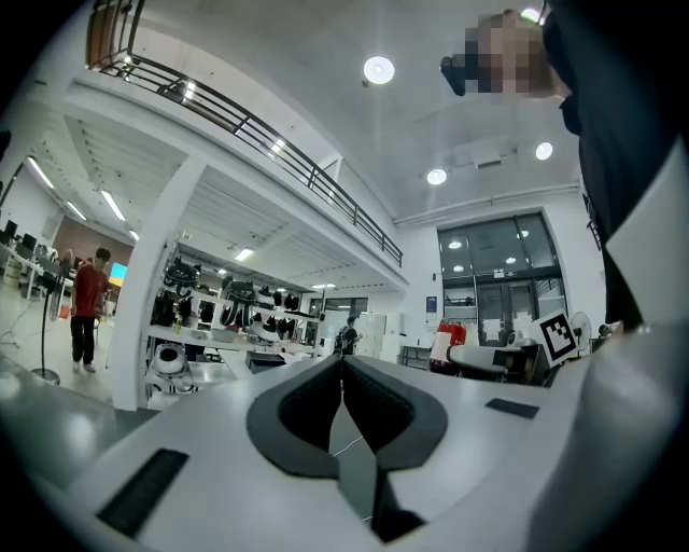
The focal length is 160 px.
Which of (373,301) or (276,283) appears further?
(373,301)

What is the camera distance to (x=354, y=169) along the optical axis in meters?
3.748

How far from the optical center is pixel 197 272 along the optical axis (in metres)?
1.408

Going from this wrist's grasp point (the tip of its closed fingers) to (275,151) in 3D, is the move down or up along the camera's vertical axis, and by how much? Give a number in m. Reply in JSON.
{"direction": "up", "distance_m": 1.911}

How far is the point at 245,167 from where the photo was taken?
4.818ft

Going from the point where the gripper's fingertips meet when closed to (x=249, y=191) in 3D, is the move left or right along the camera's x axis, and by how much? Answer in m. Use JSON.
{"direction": "left", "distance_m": 1.042}

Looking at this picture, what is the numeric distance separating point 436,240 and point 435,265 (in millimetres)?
835

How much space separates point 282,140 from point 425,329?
17.087ft

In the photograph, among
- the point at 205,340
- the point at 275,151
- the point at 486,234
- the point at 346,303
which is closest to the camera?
the point at 205,340

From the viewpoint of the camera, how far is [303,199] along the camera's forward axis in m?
2.046

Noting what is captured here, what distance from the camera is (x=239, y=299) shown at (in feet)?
4.695

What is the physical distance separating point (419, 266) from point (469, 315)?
2.007m

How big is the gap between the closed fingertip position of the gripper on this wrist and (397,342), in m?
4.605

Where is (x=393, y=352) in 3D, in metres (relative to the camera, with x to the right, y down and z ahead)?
(1.420, 2.018, 4.076)

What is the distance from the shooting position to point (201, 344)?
3.752 ft

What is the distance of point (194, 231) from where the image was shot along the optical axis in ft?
9.088

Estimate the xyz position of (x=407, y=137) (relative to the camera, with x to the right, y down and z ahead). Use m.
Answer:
(1.459, -3.079, 2.777)

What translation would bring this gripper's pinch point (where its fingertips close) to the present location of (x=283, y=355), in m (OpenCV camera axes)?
(-0.559, 0.695, 1.326)

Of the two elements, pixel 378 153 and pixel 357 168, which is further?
pixel 357 168

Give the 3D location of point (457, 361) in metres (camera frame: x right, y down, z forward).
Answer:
(0.144, 0.105, 0.164)

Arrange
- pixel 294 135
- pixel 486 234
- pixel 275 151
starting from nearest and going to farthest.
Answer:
pixel 275 151 → pixel 294 135 → pixel 486 234

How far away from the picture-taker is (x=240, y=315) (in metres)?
1.452

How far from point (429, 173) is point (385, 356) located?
5034mm

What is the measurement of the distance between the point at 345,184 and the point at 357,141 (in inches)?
41.92

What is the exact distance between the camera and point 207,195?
191.8 centimetres

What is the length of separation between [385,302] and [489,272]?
123.95 inches

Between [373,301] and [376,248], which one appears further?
[373,301]
